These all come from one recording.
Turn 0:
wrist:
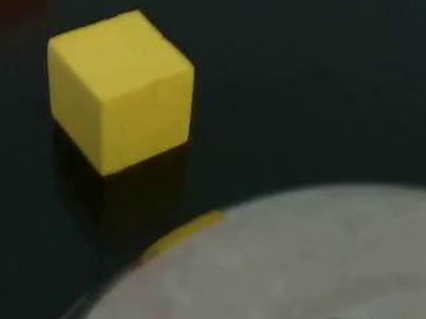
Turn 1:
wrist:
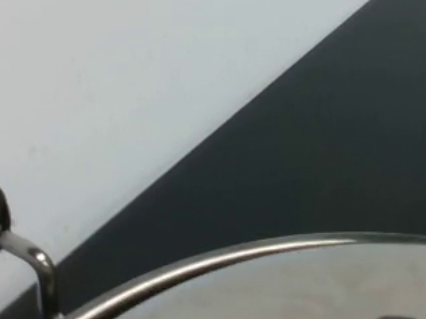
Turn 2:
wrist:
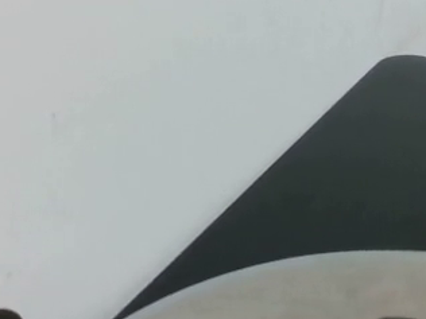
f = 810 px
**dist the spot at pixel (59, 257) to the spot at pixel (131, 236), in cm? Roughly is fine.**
5 centimeters

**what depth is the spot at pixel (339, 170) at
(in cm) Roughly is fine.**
54 centimeters

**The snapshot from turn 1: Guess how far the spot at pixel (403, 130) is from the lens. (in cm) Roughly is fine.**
48 centimeters

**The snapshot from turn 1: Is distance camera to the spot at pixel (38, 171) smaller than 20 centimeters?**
no

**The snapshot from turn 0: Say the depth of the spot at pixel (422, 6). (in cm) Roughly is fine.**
40 centimeters

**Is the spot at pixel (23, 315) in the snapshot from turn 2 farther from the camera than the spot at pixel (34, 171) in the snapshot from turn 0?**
yes

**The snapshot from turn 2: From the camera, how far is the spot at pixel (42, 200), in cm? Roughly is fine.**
36 centimeters

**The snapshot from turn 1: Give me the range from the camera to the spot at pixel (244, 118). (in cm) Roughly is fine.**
49 centimeters

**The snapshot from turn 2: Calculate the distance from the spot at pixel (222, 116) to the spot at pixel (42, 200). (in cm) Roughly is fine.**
15 centimeters

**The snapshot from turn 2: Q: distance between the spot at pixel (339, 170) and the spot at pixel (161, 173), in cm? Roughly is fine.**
16 centimeters

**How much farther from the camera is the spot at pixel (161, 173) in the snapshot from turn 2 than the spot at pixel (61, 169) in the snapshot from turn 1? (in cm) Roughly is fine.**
6 centimeters

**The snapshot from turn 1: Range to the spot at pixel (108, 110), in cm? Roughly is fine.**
39 centimeters

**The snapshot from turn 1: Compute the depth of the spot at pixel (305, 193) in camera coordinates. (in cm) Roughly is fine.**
43 centimeters

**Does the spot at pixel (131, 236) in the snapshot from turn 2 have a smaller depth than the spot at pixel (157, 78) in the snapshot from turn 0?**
no

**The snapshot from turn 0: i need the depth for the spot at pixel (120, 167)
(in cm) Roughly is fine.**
29 centimeters

